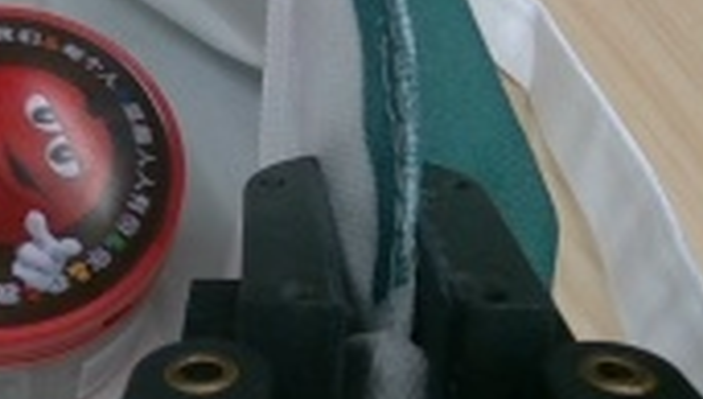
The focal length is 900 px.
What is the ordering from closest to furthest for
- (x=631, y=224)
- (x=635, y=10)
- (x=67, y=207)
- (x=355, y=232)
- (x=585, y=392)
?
(x=585, y=392) → (x=355, y=232) → (x=67, y=207) → (x=631, y=224) → (x=635, y=10)

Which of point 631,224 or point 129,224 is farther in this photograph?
point 631,224

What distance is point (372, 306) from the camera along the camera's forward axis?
91 millimetres

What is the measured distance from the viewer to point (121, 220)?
0.497 feet

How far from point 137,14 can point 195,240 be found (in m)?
0.073

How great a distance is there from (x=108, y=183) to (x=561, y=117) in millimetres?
174

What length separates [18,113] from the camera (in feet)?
0.498

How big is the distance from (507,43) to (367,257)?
21.0cm

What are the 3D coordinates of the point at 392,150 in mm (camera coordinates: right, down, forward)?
(4, -5, 97)

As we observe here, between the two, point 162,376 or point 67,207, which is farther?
point 67,207

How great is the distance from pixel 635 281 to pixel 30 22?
190 millimetres

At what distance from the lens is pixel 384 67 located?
0.100 m

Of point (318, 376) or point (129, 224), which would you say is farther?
point (129, 224)

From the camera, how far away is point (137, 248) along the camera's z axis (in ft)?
0.495

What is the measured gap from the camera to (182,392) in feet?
0.224

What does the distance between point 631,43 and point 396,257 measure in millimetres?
252

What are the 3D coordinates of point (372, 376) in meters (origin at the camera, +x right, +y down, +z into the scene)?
(0.002, 0.016, 0.084)

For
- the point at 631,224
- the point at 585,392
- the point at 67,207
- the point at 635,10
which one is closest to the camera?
the point at 585,392

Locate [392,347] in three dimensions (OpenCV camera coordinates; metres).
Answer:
(0.004, 0.014, 0.085)

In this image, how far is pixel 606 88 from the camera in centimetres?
30.5

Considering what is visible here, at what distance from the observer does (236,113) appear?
25.1 cm

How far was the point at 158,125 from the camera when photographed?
16.2 cm

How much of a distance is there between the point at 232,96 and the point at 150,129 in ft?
0.308
